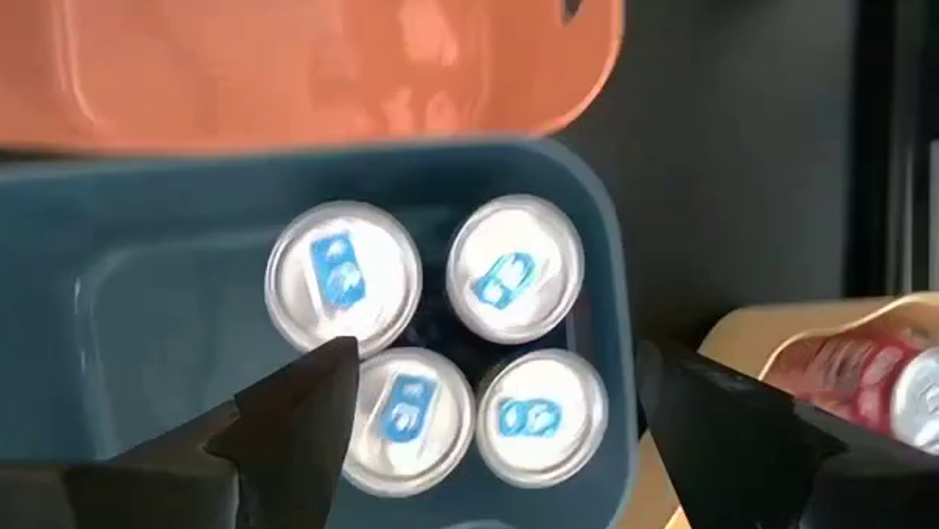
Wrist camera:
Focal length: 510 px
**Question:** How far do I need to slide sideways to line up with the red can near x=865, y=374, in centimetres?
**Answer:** right by 20.9 centimetres

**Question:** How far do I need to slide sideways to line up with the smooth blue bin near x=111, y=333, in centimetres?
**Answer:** left by 19.6 centimetres

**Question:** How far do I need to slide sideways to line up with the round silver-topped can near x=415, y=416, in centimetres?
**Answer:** left by 2.2 centimetres

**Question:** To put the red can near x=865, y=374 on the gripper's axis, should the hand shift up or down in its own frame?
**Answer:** down

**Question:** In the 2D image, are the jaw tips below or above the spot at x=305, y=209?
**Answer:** below

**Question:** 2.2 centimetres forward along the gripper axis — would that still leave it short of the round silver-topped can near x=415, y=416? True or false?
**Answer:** true

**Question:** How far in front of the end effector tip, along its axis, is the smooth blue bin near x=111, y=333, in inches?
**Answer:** 5.9 inches

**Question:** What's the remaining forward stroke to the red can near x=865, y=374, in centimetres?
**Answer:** 13.2 centimetres

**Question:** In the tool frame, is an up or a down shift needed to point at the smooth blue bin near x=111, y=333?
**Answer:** down

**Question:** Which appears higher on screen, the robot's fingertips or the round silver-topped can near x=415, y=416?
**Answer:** the robot's fingertips

